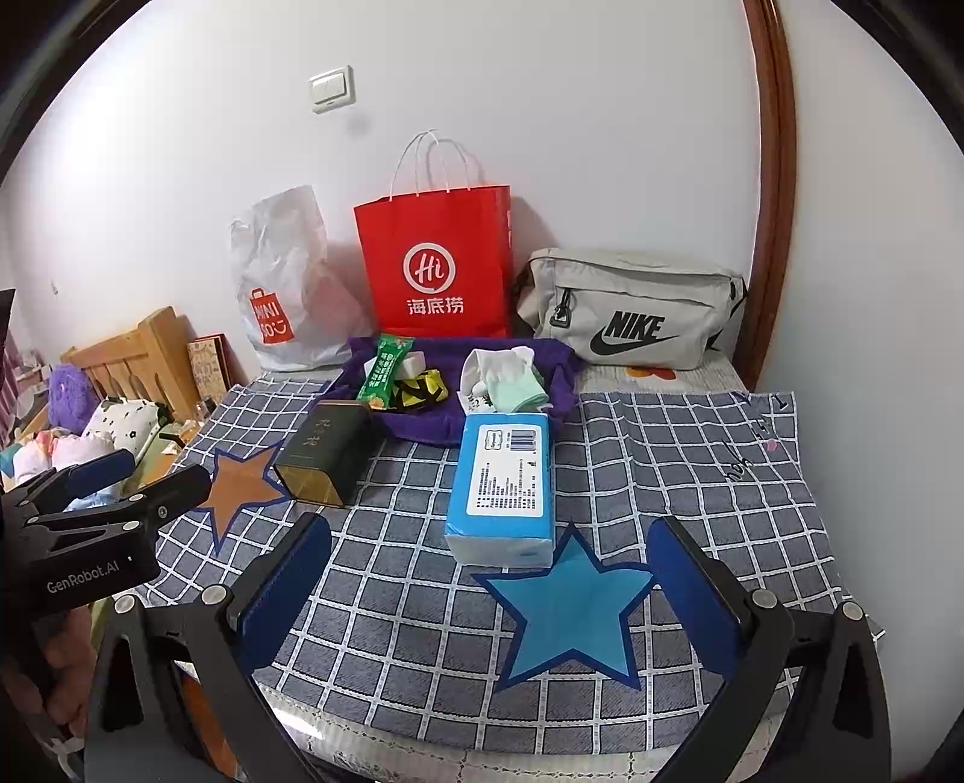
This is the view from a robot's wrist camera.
Could you estimate how far the blue tissue pack at (500, 504) is from the camera? No need to be exact. approx. 31 centimetres
I'm curious how wide the blue tissue pack at (500, 504) is. No need to be exact. approx. 9 centimetres
What's the distance from my viewpoint to the purple cloth at (437, 425)? No need to be exact. approx. 43 centimetres
